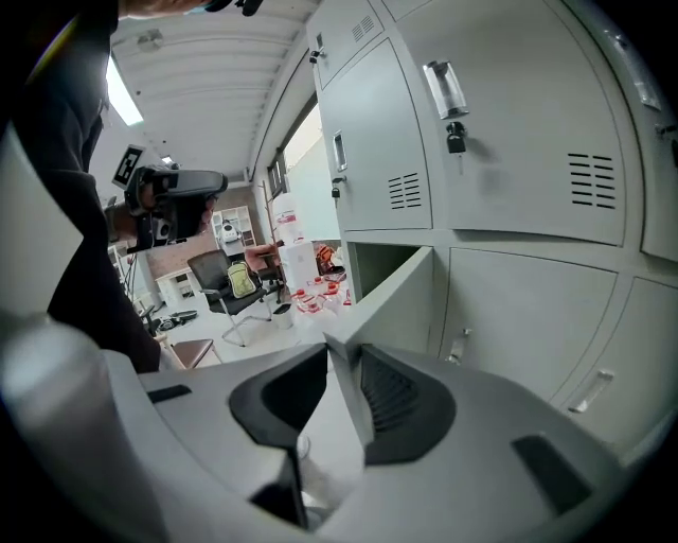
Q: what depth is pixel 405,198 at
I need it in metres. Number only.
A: 0.278
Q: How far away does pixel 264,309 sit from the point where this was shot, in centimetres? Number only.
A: 212.8
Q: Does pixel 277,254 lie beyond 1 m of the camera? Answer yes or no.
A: yes
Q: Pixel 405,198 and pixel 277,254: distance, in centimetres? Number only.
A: 239.1
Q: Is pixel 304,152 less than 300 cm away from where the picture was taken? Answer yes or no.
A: yes
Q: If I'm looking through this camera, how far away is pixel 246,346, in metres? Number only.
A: 1.416
